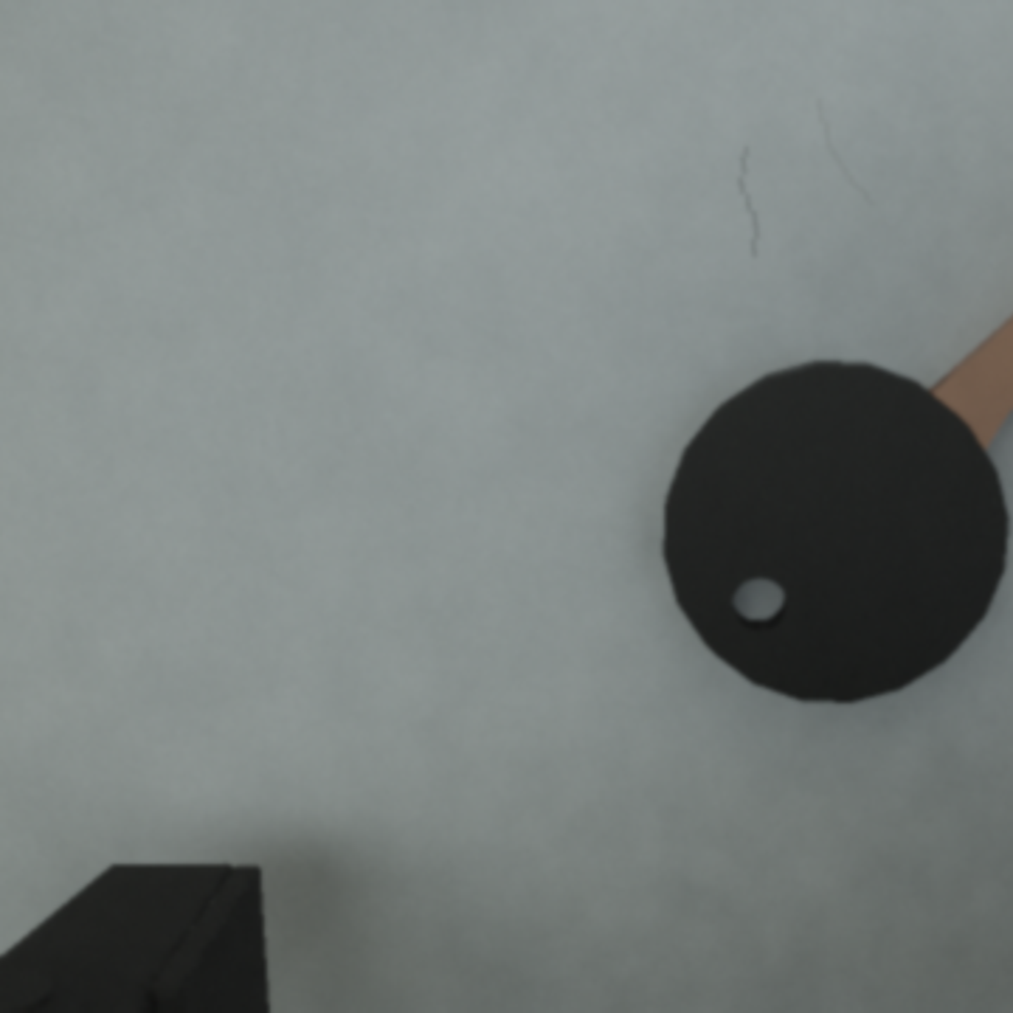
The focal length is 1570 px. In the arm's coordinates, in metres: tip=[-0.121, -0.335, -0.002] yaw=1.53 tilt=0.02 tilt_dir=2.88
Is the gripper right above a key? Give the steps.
Key: at (882, 488)
Where the gripper would land: (704, 910)
Offset right in the image ≈ 0.014 m
Offset up in the image ≈ 0.035 m
Image right, in the arm's axes = (cos(yaw), sin(yaw)) = (cos(1.53), sin(1.53)) = (0.041, 0.999)
Image up, in the arm's axes = (-sin(yaw), cos(yaw)) = (-0.999, 0.041)
Move = offset right * image right + offset up * image up = 0.014 * (0.041, 0.999) + 0.035 * (-0.999, 0.041) = (-0.034, 0.015) m
Target = tip + move = (-0.121, -0.335) + (-0.034, 0.015) = (-0.155, -0.320) m
Length of the move = sqrt((-0.034)^2 + 0.015^2) = 0.037 m
Lined up (within 0.02 m)? 0.037 >= 0.02, so no
